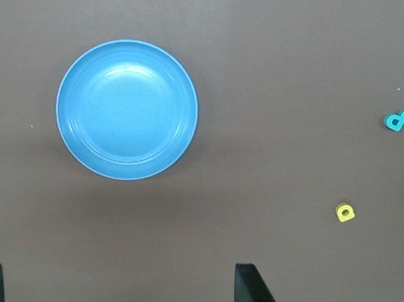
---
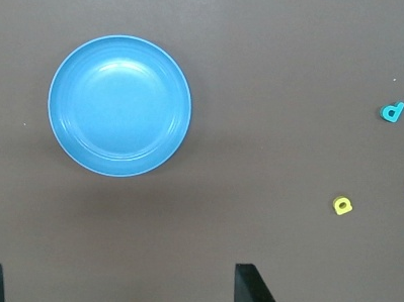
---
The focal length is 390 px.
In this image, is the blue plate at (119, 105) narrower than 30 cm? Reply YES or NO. YES.
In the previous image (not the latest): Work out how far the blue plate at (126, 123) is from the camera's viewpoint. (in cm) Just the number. 56.5
